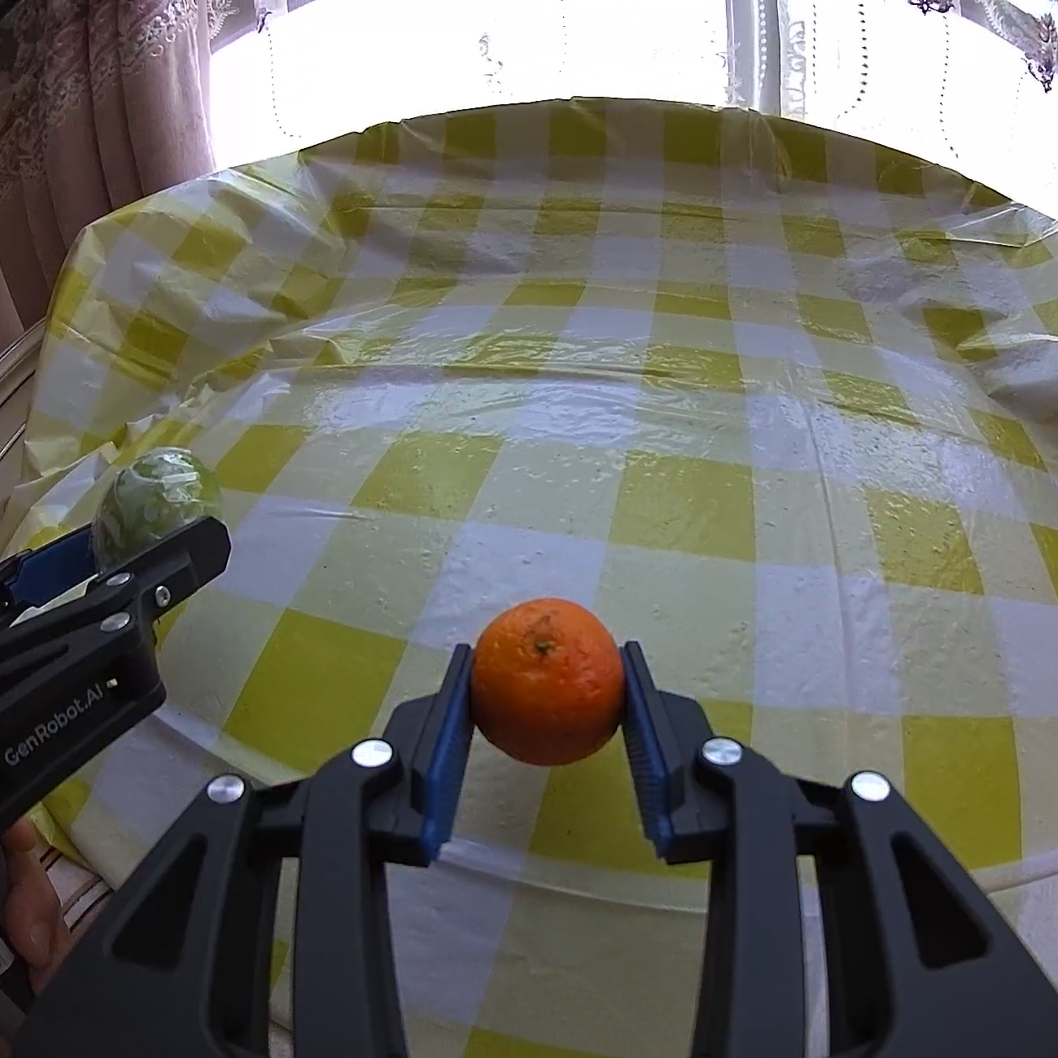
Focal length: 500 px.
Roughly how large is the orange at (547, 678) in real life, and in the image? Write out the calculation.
Actual span ≈ 3.7 cm
Edges: (547, 598), (547, 765)
Apparent span = 765 - 598 = 167 px
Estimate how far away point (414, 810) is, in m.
0.065
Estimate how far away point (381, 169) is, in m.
0.415
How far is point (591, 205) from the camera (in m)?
0.394
